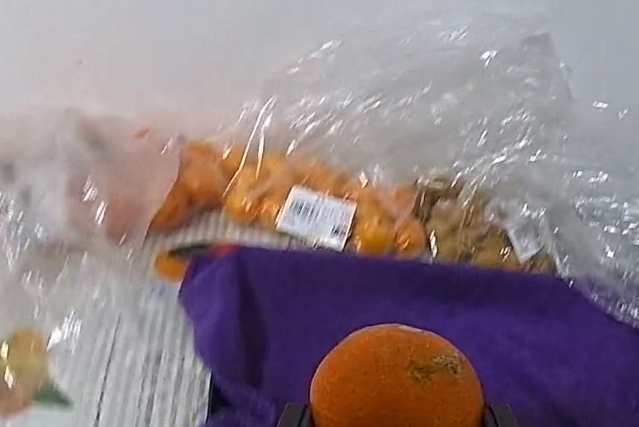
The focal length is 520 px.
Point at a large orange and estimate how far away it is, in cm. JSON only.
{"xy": [398, 402], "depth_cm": 10.5}
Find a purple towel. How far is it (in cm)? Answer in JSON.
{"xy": [598, 394], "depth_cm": 36.2}
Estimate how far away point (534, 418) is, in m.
0.335
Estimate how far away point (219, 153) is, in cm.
40.6
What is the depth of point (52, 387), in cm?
26.3
